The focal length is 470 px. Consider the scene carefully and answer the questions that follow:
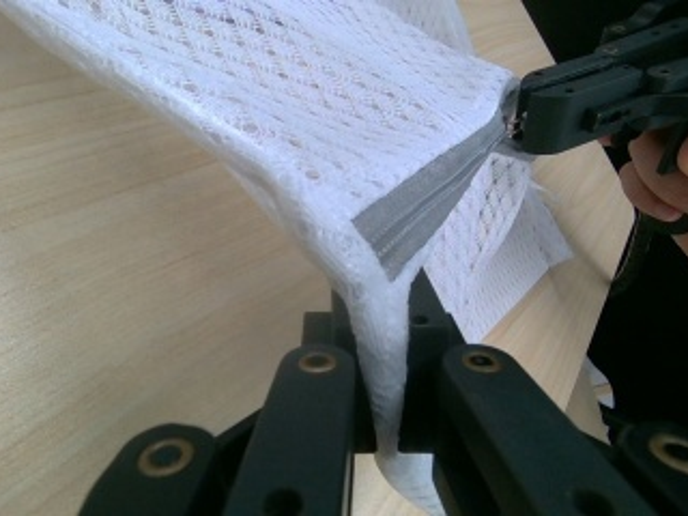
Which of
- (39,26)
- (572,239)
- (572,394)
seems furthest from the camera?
(572,239)

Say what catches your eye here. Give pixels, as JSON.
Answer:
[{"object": "folded cloth", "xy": [334, 97]}, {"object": "zipper", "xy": [431, 194]}]

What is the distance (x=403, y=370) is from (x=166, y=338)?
77 mm

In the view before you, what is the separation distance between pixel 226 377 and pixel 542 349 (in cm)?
21.2

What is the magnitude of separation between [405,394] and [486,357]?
0.053 feet

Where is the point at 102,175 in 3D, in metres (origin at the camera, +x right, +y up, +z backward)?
(-0.069, 0.024, -0.131)

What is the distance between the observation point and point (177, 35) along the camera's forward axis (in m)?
0.143

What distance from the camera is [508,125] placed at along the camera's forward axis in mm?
174

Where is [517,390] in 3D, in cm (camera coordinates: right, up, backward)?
(2.4, -1.8, -6.5)

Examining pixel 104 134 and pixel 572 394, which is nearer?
pixel 104 134

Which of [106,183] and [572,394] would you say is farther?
[572,394]

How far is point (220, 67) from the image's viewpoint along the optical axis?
15.6cm

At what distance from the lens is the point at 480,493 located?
6.5 cm

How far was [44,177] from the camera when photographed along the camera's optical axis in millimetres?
121

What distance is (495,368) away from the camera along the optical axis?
0.230 ft

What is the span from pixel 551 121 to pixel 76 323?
6.13 inches

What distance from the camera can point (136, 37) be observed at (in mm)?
127

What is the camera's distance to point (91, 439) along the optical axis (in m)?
0.110
